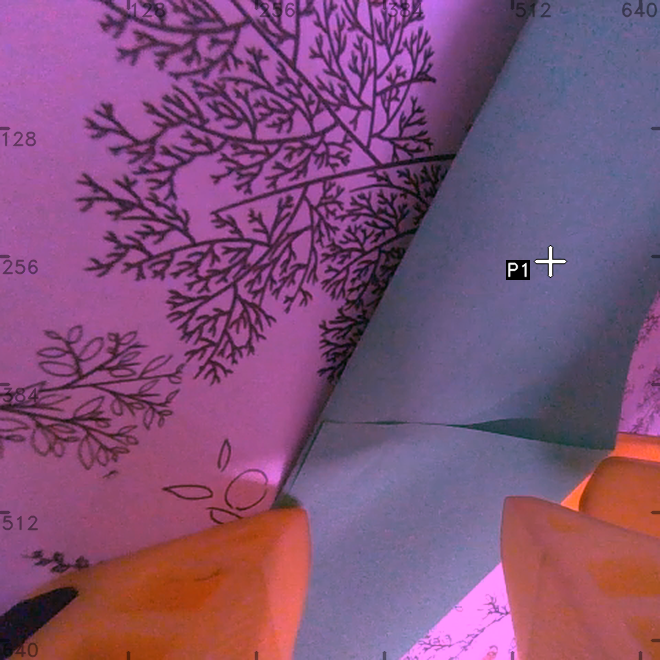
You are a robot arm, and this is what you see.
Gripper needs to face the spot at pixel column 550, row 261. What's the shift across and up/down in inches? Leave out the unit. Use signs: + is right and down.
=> (1.2, -1.5)
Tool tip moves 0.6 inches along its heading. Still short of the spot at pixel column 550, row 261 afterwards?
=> yes
